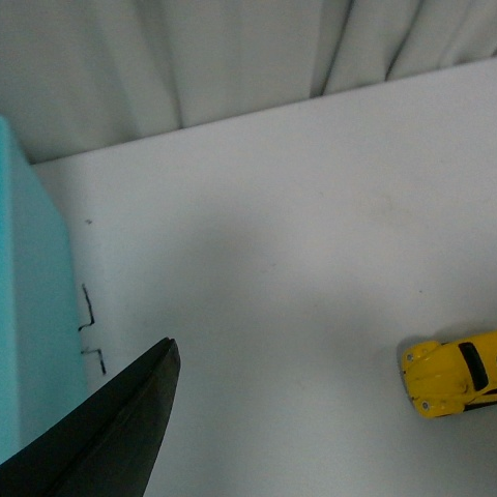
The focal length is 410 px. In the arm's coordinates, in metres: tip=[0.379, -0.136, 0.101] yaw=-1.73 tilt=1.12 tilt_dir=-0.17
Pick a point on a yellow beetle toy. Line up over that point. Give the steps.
Yellow beetle toy: at (460, 376)
Going straight down, the gripper lands at: (297, 457)
Offset right in the image ≈ 0.098 m
Offset up in the image ≈ 0.043 m
Image right, in the arm's axes = (cos(yaw), sin(yaw)) = (cos(-1.73), sin(-1.73)) = (-0.159, -0.987)
Image up, in the arm's axes = (-sin(yaw), cos(yaw)) = (0.987, -0.159)
Move = offset right × image right + offset up × image up = 0.098 × (-0.159, -0.987) + 0.043 × (0.987, -0.159) = (0.027, -0.104) m
New position = tip + move = (0.379, -0.136) + (0.027, -0.104) = (0.406, -0.240) m
Length of the move = √(0.027² + (-0.104)²) = 0.107 m
Lined up before moving (within 0.02 m)? 0.107 ≥ 0.02, so no
